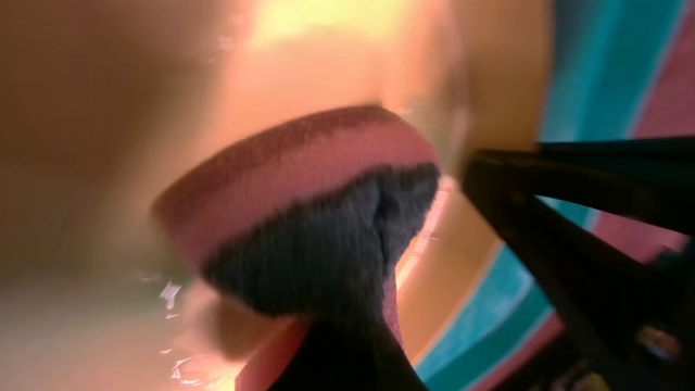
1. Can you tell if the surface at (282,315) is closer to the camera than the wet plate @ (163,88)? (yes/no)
No
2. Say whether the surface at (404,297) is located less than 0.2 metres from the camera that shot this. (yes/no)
Yes
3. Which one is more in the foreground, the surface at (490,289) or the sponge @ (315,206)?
sponge @ (315,206)
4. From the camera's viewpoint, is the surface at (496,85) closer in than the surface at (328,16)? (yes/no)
No
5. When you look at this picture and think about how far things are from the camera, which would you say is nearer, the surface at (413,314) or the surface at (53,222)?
surface at (53,222)
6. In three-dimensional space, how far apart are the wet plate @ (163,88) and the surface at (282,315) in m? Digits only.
0.059
